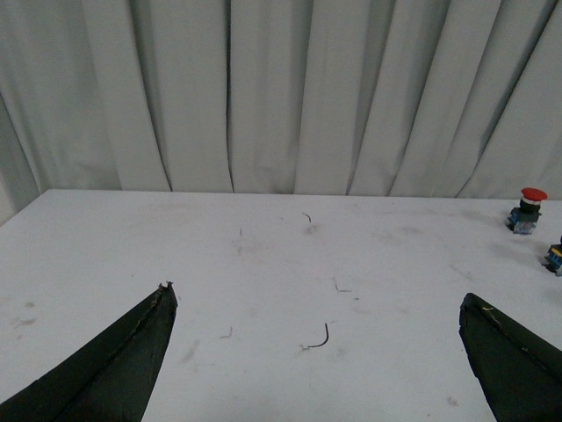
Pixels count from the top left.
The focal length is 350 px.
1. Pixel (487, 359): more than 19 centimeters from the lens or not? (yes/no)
No
